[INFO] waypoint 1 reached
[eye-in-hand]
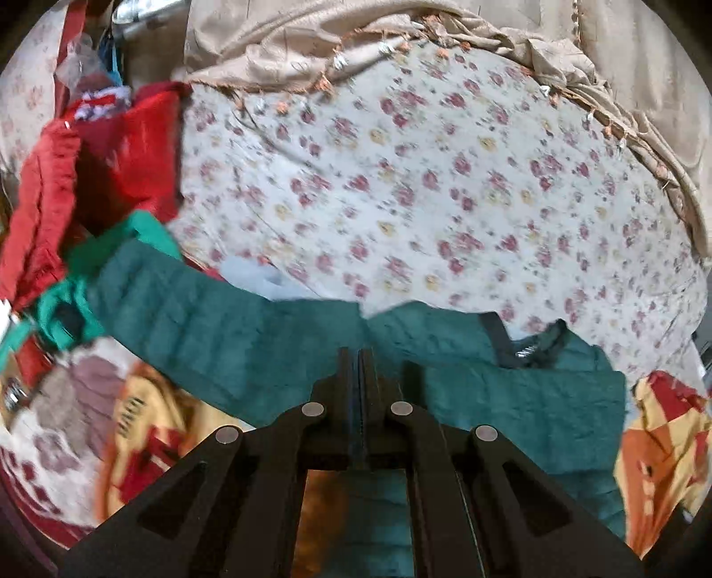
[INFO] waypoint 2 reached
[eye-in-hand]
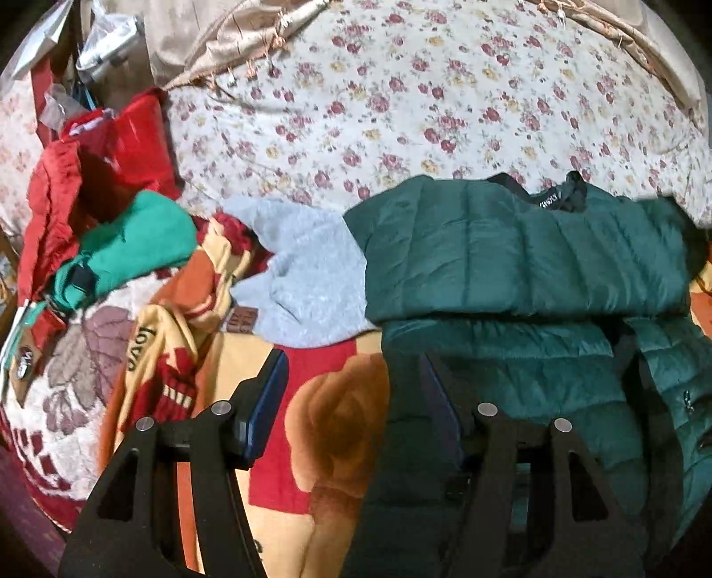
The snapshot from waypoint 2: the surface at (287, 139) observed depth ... 41.4 cm
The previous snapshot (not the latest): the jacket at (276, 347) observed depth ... 32.1 cm
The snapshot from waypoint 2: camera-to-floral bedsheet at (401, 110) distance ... 36.8 cm
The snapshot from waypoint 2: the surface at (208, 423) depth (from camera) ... 6.6 cm
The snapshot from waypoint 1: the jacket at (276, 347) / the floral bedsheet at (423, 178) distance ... 32.6 cm
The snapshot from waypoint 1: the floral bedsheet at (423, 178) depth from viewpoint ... 39.3 cm
